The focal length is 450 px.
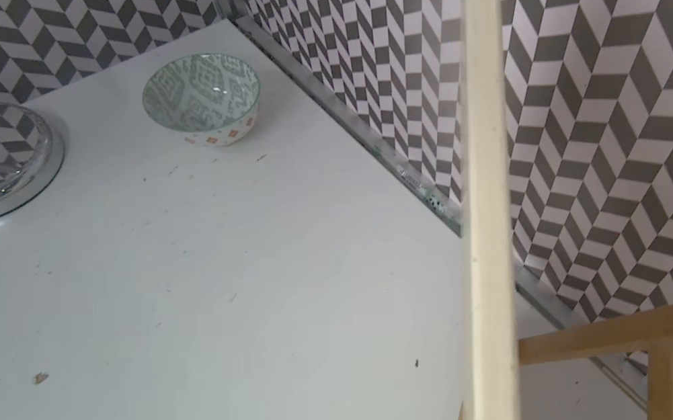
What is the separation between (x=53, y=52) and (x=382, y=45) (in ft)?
1.437

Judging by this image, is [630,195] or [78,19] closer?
[630,195]

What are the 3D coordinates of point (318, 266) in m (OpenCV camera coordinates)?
(-0.014, 0.060, 0.513)

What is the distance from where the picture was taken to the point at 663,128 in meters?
0.261

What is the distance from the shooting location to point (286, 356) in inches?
18.00

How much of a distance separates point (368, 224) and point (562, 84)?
0.277m

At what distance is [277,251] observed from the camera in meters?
0.528

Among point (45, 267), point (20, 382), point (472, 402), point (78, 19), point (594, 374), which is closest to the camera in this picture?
point (472, 402)

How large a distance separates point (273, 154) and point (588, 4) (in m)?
0.415

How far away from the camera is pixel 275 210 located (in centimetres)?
56.1

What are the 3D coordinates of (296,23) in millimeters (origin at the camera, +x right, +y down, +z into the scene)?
(-40, -221, 640)

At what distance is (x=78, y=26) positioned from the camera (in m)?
0.696

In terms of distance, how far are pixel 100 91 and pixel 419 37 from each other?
45.0cm

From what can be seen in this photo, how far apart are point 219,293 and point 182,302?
3.4 centimetres

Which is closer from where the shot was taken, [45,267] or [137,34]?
[45,267]

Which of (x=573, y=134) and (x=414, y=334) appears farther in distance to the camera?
(x=414, y=334)

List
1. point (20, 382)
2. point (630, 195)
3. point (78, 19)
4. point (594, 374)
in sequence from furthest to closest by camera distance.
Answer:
point (78, 19) → point (20, 382) → point (594, 374) → point (630, 195)

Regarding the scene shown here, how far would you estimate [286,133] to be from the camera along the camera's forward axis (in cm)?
63.1

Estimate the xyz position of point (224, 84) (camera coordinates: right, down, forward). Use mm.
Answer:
(-126, -142, 635)

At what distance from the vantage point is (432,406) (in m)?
0.411

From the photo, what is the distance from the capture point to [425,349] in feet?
1.460

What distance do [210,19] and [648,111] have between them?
663 millimetres

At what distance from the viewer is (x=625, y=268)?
0.344 m
